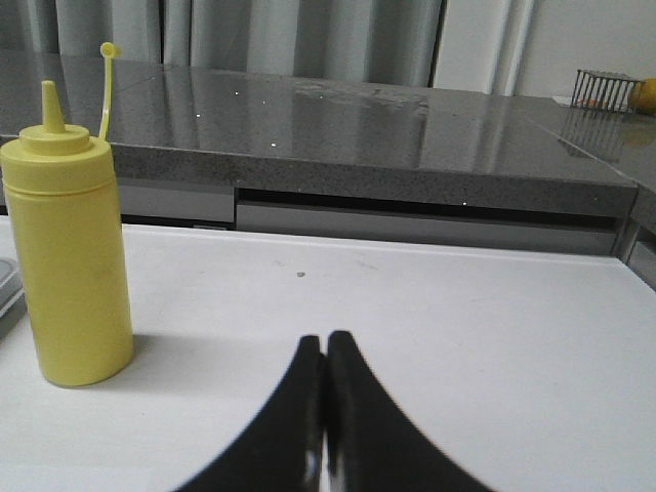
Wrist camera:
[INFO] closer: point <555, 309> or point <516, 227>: Point <555, 309>
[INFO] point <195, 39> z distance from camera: 1.089 metres
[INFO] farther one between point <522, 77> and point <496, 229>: Point <522, 77>
